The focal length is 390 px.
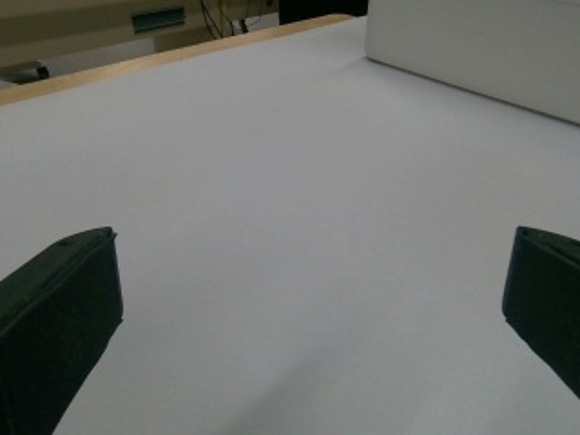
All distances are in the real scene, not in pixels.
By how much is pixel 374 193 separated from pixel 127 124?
207 millimetres

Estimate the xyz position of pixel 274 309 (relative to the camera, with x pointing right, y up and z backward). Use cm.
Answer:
(-0.8, -4.3, -18.6)

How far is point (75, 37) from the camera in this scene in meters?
1.292

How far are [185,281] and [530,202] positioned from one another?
0.224m

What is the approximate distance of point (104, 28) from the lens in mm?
1336

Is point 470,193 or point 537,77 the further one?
point 537,77

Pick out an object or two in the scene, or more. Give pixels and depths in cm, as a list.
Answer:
- tray [512, 55]: 35.7 cm

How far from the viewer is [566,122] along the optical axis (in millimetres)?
357

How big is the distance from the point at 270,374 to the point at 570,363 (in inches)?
4.36

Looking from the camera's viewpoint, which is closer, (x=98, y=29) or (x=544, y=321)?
(x=544, y=321)

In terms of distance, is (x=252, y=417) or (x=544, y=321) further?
(x=252, y=417)

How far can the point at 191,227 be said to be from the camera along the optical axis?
0.226m

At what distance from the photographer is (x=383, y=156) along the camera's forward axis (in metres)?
0.299

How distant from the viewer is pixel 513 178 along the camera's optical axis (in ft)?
0.933

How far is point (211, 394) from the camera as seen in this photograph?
0.153m

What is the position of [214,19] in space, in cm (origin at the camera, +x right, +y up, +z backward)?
(-30.0, 78.8, -154.3)

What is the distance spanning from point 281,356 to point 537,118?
0.331 metres

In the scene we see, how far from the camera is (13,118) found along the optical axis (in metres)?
0.317
